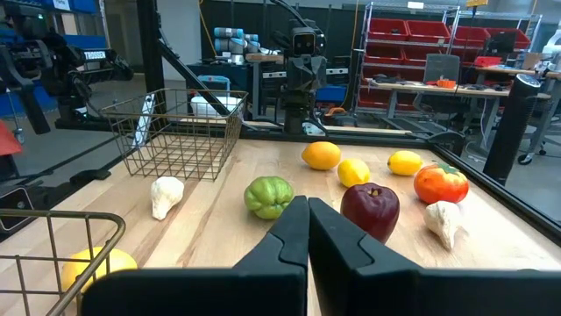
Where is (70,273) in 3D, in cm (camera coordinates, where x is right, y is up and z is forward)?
(-20.4, -10.9, 26.9)

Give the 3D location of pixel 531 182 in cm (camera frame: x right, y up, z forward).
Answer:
(243.9, -22.3, 275.6)

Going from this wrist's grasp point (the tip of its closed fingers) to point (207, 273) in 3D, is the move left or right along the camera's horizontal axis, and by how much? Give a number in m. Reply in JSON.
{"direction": "left", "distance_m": 0.020}

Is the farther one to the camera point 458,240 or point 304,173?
point 304,173

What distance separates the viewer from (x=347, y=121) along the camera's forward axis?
90.96 inches

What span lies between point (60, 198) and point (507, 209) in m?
0.737

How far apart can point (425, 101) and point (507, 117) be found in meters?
1.808

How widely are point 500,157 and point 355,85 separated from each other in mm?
2336

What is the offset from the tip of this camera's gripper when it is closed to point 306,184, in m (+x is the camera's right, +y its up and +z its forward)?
(0.032, -0.028, 0.418)

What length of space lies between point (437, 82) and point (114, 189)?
11.434 feet

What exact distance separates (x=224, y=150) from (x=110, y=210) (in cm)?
24.6

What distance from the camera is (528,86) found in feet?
5.334

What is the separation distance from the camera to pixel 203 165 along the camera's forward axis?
583mm

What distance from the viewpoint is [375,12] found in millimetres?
3713

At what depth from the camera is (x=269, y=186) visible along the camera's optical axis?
396 mm

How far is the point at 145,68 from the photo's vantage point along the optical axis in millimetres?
713

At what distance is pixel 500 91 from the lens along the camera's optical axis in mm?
3066

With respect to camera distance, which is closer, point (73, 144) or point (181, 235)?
point (181, 235)

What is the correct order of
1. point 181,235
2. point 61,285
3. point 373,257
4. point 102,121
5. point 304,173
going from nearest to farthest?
point 373,257
point 61,285
point 181,235
point 304,173
point 102,121

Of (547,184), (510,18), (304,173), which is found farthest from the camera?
(510,18)

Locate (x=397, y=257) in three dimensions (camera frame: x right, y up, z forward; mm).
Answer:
(25, -22, 62)

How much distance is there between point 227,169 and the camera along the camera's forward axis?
57.3 centimetres

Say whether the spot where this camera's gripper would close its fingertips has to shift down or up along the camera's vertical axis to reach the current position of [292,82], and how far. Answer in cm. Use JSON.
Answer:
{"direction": "up", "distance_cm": 17.2}

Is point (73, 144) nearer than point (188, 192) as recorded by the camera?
No

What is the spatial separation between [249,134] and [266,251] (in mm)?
715

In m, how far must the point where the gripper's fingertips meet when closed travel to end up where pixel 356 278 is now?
0.054

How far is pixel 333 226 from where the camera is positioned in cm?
7.9
